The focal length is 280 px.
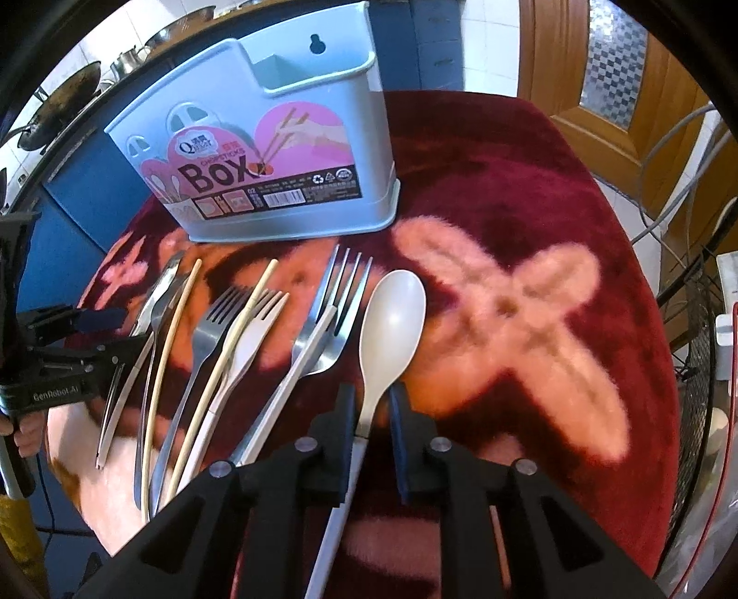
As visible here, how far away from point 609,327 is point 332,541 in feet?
0.574

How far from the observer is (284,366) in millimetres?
136

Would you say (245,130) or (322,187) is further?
(322,187)

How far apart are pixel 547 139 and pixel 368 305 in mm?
272

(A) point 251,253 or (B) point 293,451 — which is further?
(A) point 251,253

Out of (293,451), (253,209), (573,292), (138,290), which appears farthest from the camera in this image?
(138,290)

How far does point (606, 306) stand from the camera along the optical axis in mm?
124

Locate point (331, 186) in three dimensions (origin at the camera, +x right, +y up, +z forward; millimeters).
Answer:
(-22, 77, 150)

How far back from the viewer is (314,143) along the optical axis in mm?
123

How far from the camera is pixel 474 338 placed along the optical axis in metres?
0.128

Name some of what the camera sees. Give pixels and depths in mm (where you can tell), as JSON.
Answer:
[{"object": "fuzzy maroon flowered cover", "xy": [530, 194], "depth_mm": 175}, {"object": "wooden door", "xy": [613, 78]}]

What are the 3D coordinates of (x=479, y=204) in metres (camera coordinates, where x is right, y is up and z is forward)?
(0.077, 0.081, 0.176)

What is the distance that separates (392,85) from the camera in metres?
0.784

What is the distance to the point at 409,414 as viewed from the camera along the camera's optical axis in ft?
0.318

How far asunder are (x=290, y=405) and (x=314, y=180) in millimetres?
122

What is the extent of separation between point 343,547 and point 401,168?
251 millimetres

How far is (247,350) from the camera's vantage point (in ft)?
0.452

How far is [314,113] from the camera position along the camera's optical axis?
107 millimetres
